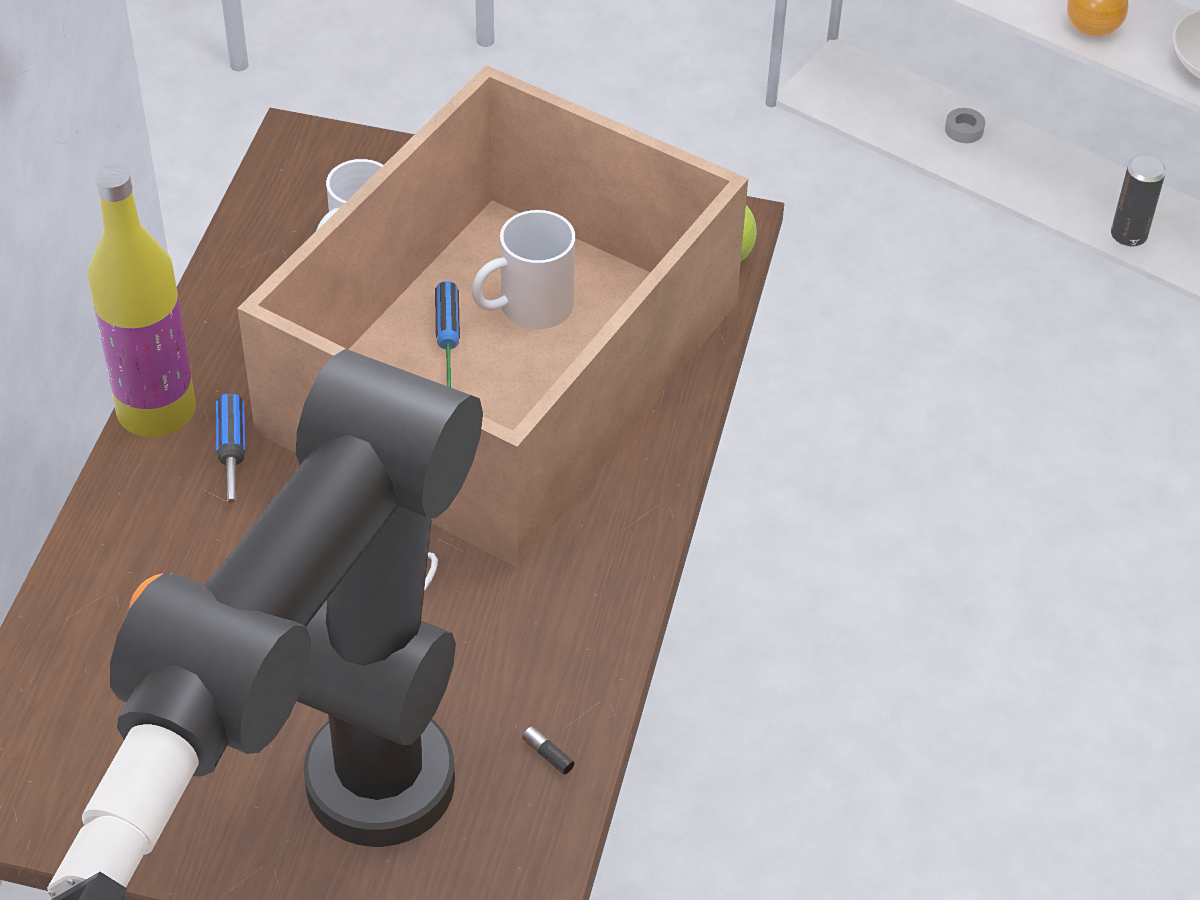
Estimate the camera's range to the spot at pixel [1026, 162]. 3.42 m
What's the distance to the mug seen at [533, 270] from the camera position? 2.24 m
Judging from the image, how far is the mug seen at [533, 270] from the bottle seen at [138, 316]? 0.39 m
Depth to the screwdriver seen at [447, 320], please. 2.27 m
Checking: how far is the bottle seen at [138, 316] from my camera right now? 2.08 m
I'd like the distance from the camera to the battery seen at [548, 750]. 1.97 m
